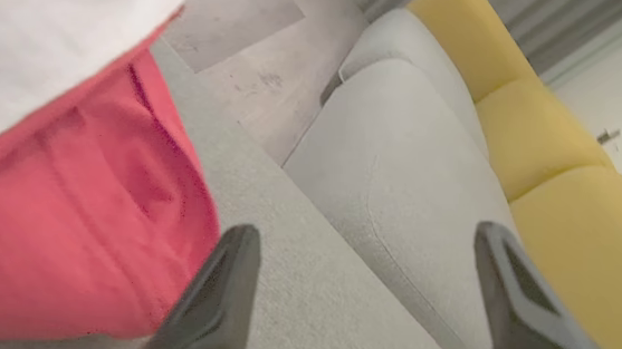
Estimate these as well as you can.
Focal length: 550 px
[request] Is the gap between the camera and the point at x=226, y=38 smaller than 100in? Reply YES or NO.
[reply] YES
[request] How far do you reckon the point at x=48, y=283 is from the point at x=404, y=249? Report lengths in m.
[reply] 0.521m or so.
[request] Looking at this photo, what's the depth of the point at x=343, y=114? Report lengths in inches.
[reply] 43.5in from the camera.
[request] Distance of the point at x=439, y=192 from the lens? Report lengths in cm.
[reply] Roughly 84.1cm.
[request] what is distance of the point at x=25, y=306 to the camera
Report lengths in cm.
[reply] About 15.9cm from the camera.
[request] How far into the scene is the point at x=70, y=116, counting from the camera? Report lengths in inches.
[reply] It's roughly 7.8in from the lens.
